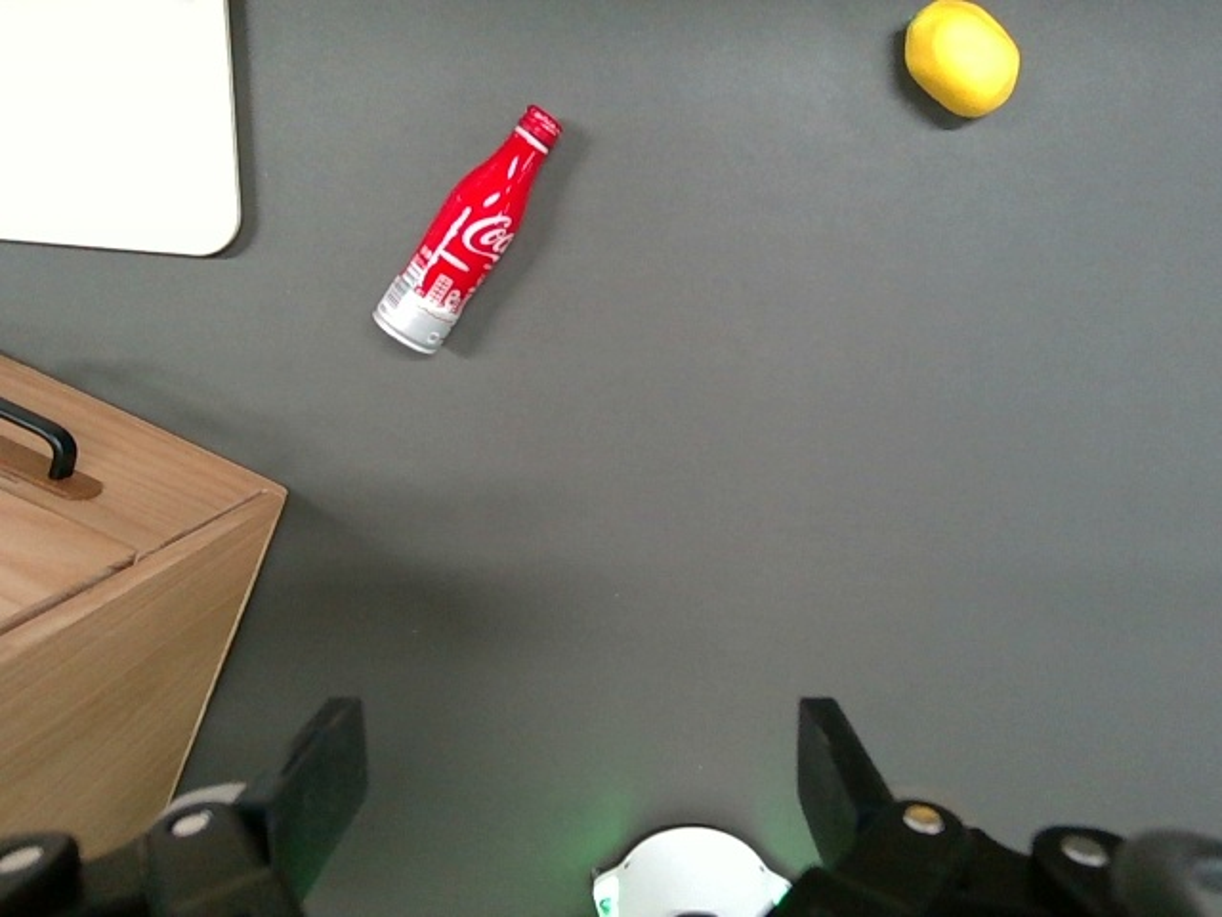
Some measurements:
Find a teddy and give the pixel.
There isn't a teddy in this view.

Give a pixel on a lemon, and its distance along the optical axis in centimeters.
961,60, 47.1cm

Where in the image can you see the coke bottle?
468,230

